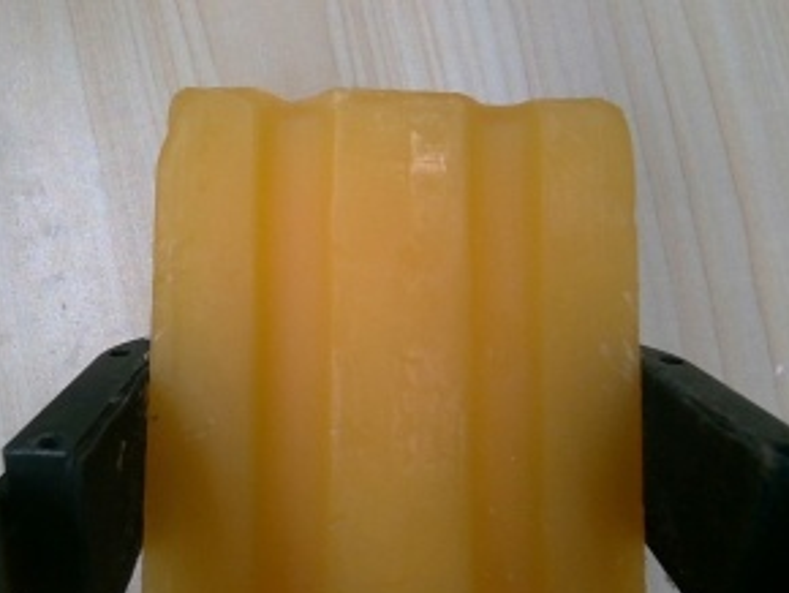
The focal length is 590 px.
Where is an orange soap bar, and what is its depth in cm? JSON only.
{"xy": [393, 450], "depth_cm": 7.2}
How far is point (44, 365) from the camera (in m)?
0.170
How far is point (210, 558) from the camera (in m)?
0.073
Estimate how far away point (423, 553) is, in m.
0.071
